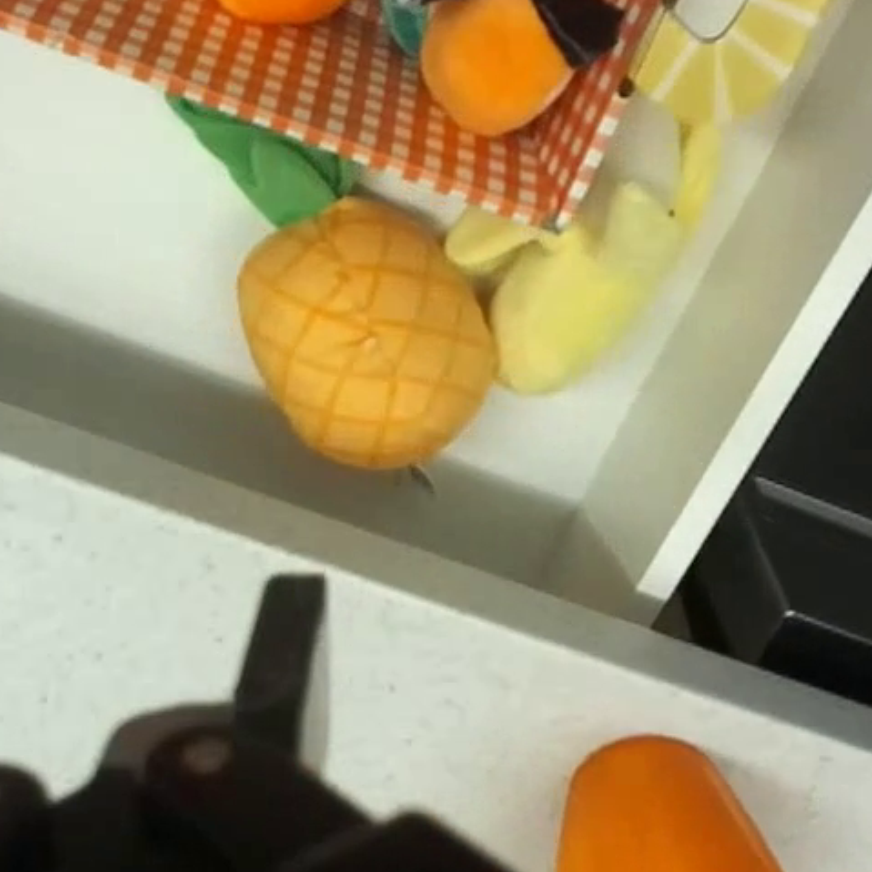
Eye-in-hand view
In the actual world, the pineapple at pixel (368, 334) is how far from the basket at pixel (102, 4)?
13.4 cm

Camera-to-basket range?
40.7 cm

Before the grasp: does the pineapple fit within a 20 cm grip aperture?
yes

